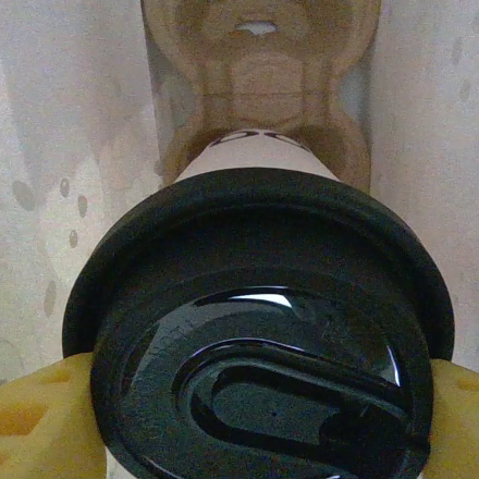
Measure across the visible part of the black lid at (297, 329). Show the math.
True span ~ 8.4 cm
Endpoints: (64, 329), (452, 329)
Apparent span = 452 - 64 = 388 px
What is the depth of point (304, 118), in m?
0.254
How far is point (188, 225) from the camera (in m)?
0.083
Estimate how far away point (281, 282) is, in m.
0.073
